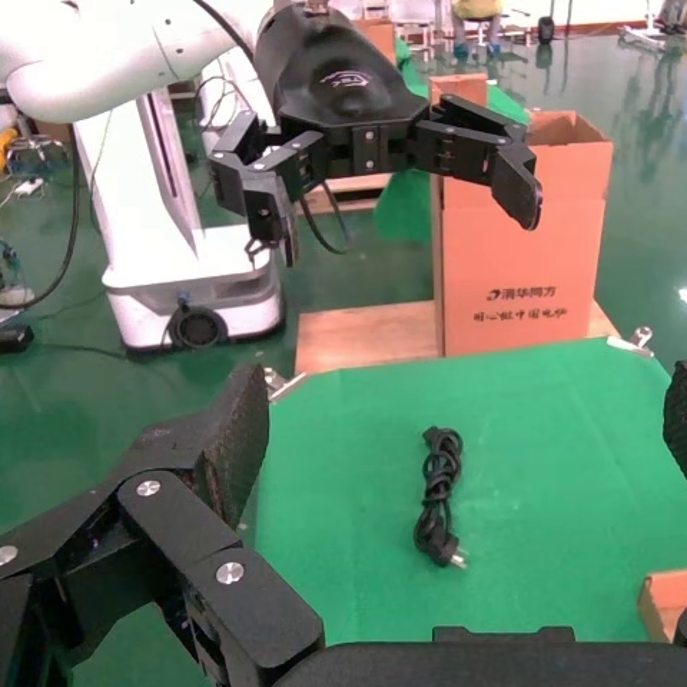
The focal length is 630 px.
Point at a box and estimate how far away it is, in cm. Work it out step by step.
Position in the image: (513, 272)
Edges: (435, 234), (600, 234)
Size in pixels = 600 - 435 = 165 px
Actual size: about 38.0 cm
Distance from the camera = focal length * actual size / size in pixels = 630 * 38.0 / 165 = 145.1 cm
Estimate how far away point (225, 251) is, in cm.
215.0
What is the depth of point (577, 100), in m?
4.068
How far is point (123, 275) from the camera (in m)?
2.019
